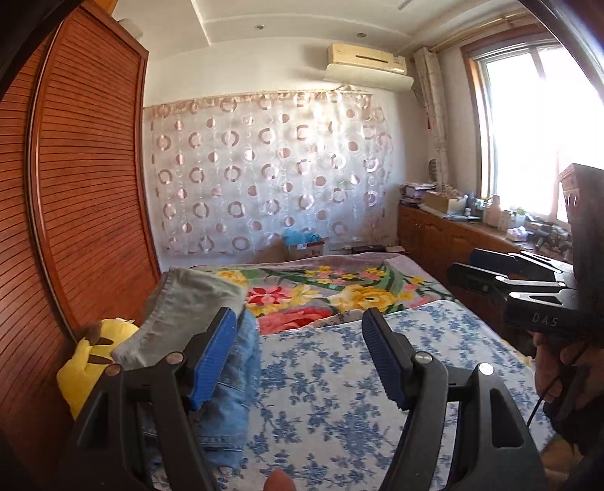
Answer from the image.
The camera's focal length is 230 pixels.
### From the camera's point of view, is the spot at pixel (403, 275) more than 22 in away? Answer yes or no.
yes

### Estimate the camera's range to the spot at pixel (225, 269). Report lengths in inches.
The spot at pixel (225, 269) sits about 52.5 in away.

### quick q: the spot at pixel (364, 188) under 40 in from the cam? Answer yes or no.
no

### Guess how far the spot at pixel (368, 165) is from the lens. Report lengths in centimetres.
Close to 198.0 cm.

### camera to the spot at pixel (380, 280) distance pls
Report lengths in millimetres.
That's 1218 mm.

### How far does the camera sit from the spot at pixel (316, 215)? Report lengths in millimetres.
About 2101 mm.

